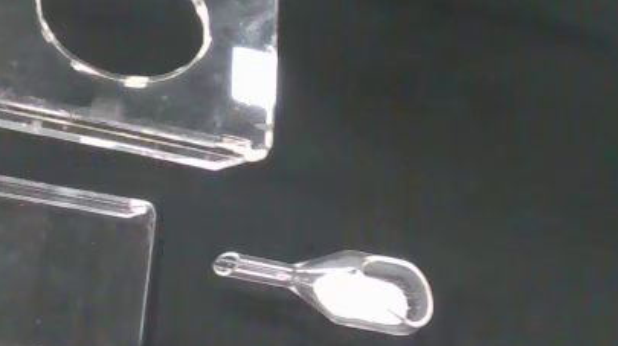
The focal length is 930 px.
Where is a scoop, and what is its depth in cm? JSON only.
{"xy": [345, 288], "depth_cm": 43.8}
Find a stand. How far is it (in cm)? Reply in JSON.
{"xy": [237, 69], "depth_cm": 24.9}
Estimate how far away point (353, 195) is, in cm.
47.8
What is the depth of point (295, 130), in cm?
48.7
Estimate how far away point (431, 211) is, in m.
0.49
